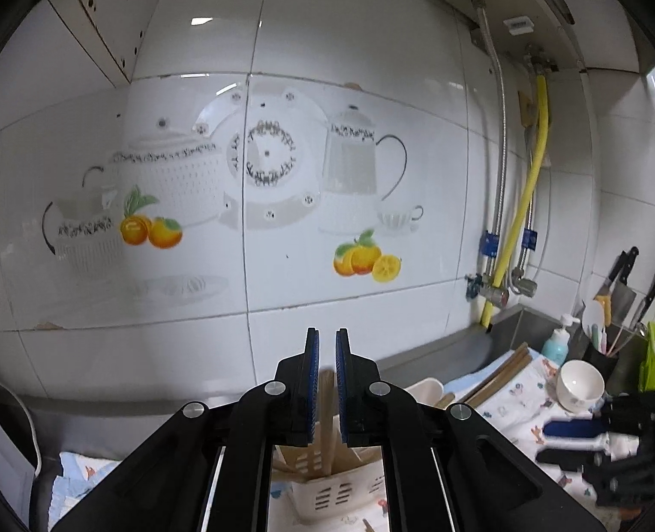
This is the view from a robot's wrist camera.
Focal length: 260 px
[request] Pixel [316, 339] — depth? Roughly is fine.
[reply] Approximately 11 cm.
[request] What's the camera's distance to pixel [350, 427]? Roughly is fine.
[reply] Somewhere near 7 cm.
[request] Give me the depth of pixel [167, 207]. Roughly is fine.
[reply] I'd estimate 21 cm.
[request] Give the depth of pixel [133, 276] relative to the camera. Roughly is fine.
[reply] I'd estimate 21 cm.
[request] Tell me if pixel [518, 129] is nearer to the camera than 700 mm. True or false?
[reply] True
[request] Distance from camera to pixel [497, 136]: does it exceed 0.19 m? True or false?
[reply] True
